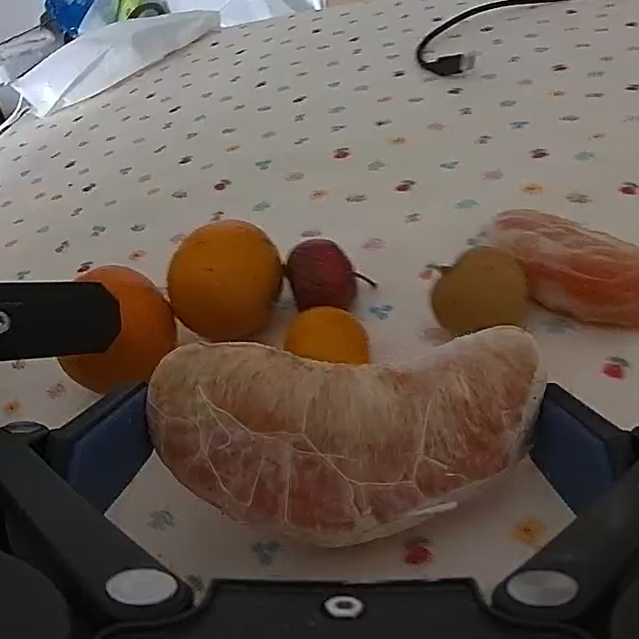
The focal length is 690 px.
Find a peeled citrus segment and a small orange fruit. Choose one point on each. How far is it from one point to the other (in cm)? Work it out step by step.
Peeled citrus segment: pixel (586, 273), depth ≈ 18.2 cm
Small orange fruit: pixel (225, 273), depth ≈ 20.4 cm
Offset across the image ≈ 10.3 cm
Depth offset = 20.4 - 18.2 = 2.2 cm
Total distance = sqrt(offset across the image^2 + depth offset^2) = sqrt(10.3^2 + 2.2^2) = 10.5 cm
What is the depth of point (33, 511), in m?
0.067
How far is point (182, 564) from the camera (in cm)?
15.5
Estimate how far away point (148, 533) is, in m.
0.165
